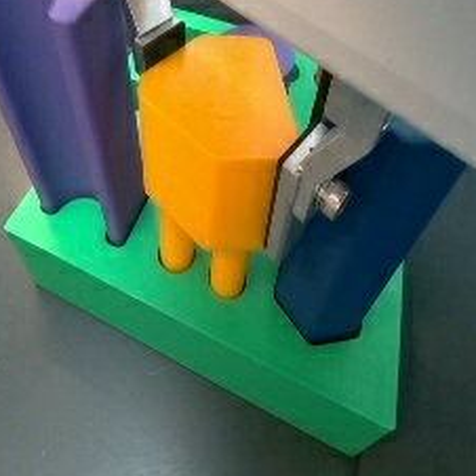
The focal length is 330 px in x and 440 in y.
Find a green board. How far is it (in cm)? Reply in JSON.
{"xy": [344, 397], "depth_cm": 15.9}
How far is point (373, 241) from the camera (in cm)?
11.7
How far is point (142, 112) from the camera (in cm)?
13.4
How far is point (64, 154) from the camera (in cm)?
19.0
